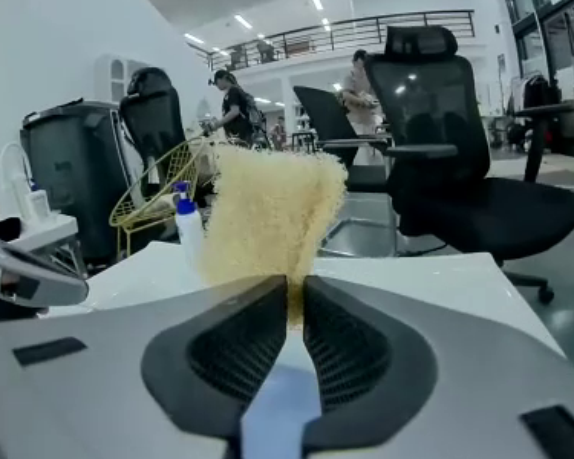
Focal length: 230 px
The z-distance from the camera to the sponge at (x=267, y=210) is 11.3 centimeters.
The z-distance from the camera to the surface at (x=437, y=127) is 70.6 centimeters.
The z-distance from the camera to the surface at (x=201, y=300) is 8.5 centimeters.
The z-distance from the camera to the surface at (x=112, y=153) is 120.5 centimeters.
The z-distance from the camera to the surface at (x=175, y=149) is 107.8 centimeters.
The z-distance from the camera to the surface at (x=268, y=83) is 516.3 centimeters.
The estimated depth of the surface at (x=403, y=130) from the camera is 71.6 centimeters.
